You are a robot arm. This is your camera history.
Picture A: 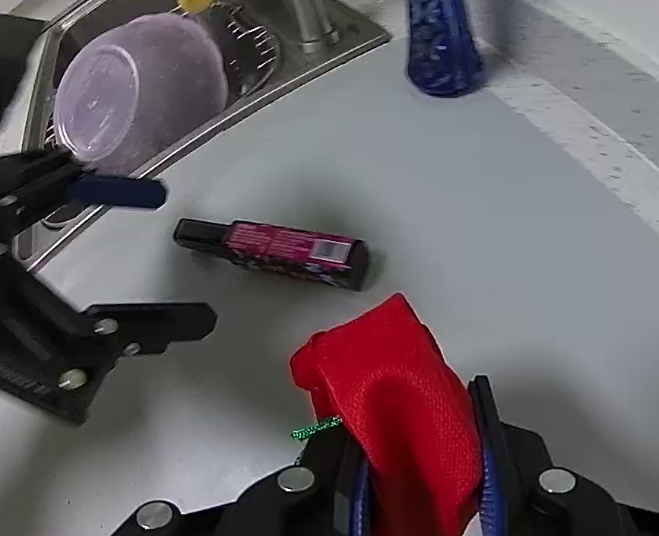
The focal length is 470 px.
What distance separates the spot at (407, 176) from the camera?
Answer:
279 millimetres
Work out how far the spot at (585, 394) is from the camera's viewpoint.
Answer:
185 millimetres
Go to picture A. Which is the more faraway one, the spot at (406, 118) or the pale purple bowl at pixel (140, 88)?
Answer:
The pale purple bowl at pixel (140, 88)
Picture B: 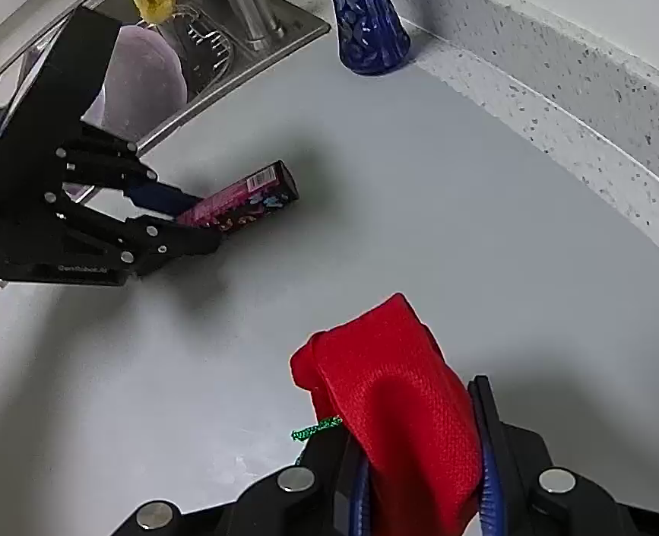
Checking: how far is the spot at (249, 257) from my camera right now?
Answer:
283 millimetres
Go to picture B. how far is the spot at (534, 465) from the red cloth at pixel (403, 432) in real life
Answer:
26 millimetres
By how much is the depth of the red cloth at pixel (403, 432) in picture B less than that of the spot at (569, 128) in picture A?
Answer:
177 millimetres
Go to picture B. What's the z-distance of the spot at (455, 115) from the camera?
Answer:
290 millimetres
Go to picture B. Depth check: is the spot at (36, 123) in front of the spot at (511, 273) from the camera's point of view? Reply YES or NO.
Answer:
YES
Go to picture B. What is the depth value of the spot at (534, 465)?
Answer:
74 millimetres
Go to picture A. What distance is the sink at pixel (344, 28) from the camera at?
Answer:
392 millimetres
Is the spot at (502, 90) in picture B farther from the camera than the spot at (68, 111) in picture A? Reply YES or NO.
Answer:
NO
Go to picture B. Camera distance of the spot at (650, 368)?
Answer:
176 millimetres
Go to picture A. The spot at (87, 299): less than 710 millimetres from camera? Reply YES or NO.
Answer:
YES
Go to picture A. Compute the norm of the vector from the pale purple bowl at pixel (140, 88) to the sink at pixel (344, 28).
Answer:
192 millimetres
